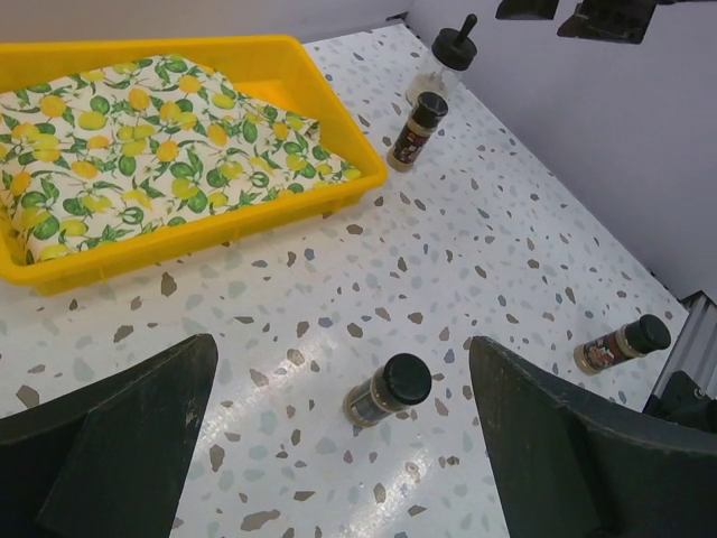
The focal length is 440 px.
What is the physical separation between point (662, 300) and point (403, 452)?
526mm

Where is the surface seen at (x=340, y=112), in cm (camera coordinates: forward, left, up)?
(52.6, 3.1, 19.3)

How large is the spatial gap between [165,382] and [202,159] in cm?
37.7

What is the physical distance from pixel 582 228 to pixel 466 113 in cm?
26.7

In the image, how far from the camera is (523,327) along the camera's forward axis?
54.9 cm

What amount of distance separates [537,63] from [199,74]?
0.558m

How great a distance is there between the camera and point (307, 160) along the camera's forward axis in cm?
51.0

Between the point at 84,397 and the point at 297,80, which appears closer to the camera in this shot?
the point at 84,397

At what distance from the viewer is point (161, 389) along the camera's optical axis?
4.24 inches

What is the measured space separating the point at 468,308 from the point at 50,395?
0.422 meters

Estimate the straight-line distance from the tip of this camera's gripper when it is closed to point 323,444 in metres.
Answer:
0.278

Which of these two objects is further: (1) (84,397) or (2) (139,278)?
(2) (139,278)

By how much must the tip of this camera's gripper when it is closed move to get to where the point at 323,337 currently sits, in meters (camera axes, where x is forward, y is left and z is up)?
(0.294, 0.035, -0.042)

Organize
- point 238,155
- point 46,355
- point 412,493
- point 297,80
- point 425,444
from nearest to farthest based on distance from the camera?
point 46,355
point 412,493
point 425,444
point 238,155
point 297,80

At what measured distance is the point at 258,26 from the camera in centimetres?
60.5

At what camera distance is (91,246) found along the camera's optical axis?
376mm

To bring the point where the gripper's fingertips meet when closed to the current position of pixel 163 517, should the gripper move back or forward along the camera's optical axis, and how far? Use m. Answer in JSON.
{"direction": "back", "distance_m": 0.039}

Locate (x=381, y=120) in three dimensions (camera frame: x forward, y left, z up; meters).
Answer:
(0.644, -0.023, 0.224)

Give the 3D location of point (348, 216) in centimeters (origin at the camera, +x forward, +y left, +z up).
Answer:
(53.3, 2.0, 6.8)

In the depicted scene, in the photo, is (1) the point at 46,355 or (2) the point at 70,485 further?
(1) the point at 46,355

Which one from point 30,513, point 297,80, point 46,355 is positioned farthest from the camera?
point 297,80

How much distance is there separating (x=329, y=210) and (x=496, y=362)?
41.6 cm

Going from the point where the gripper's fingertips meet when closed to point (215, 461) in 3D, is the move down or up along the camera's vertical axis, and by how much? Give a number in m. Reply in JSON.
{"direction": "down", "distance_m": 0.130}

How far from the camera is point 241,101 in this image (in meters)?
0.477

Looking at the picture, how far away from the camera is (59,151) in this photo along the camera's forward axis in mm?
406

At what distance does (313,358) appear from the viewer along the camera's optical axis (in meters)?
0.429

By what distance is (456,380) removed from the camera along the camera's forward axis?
1.561 feet
